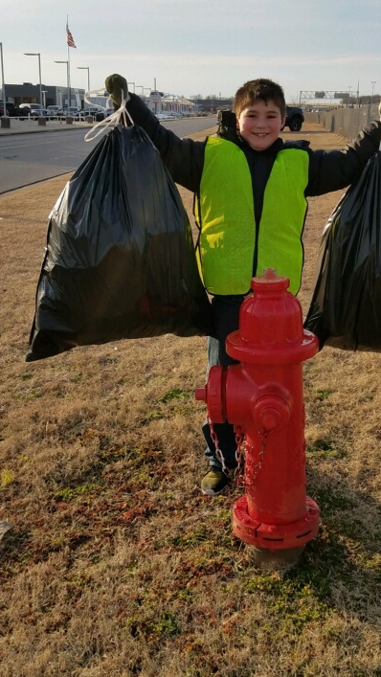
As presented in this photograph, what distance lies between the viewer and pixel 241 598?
209 centimetres

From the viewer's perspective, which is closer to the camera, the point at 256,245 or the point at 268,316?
the point at 268,316

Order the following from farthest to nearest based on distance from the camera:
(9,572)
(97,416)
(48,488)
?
1. (97,416)
2. (48,488)
3. (9,572)

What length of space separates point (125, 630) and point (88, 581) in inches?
9.6

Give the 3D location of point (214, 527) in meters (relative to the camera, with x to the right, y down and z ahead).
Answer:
(0.08, 0.64, 2.41)

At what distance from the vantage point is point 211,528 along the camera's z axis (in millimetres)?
2402

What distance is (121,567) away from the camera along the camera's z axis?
222 centimetres

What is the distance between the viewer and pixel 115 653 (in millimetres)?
1890

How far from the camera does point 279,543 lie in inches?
82.5

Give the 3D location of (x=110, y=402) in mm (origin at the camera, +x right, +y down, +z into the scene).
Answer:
(-379, 302, 3328)

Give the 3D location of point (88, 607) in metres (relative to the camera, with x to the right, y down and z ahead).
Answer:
(-0.29, 0.77, 2.05)

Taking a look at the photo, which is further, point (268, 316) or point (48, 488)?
point (48, 488)

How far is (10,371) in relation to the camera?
377cm

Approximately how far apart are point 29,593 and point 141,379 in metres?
1.62

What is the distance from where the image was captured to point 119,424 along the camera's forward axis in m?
3.12

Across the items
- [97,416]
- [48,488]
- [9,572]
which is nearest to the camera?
[9,572]

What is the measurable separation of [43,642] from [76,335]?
91 cm

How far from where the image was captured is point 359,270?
231cm

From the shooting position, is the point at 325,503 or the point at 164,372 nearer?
the point at 325,503

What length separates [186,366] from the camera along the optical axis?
3.79 m

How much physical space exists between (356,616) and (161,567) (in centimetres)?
60

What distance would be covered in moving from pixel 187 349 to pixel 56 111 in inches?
2458

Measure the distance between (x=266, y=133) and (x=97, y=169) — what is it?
57 cm
